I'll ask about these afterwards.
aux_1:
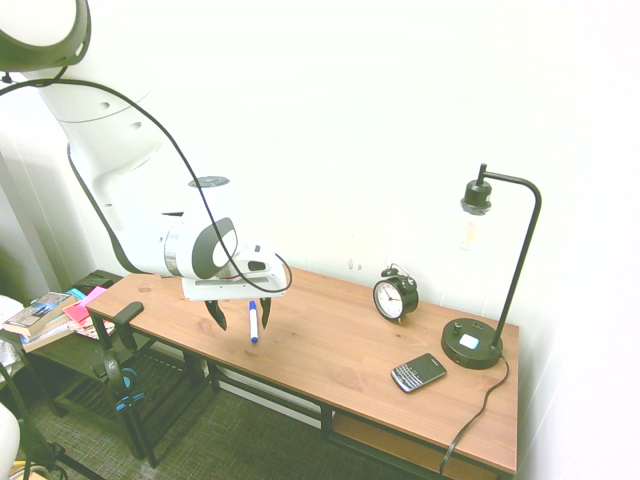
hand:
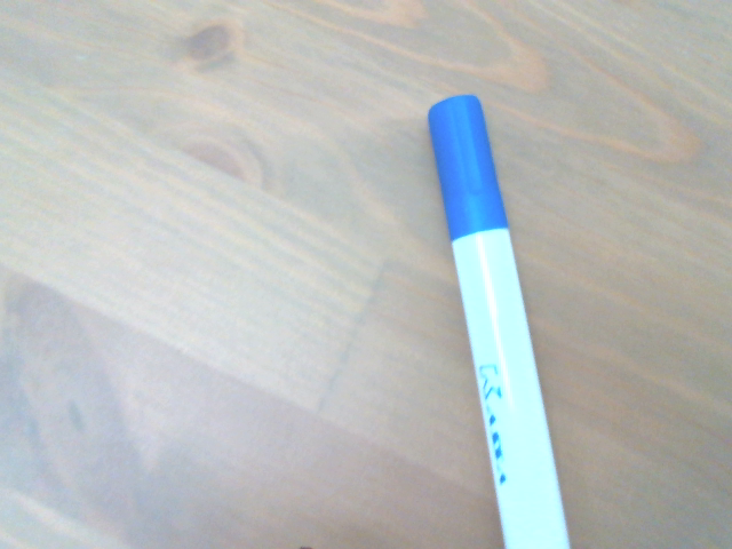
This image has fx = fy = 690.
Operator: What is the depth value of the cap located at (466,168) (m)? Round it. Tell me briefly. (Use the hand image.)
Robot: Seen from the camera, the cap located at (466,168) lies at a depth of 0.17 meters.
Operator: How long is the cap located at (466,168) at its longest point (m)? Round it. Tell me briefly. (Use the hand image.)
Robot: The real-world length of the cap located at (466,168) comes to approximately 0.04 meters.
